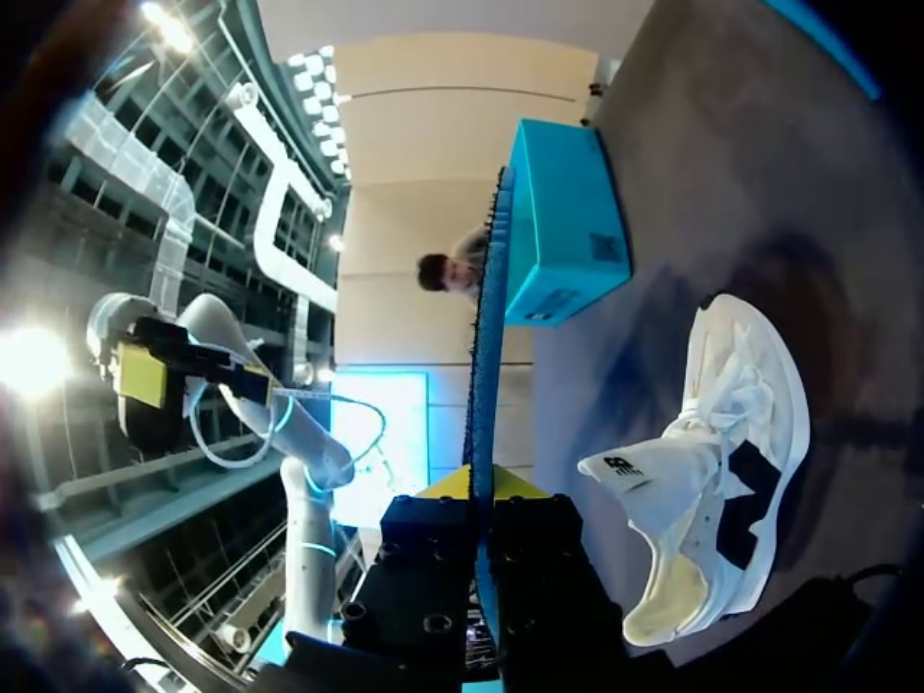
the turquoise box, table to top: 5.5 in
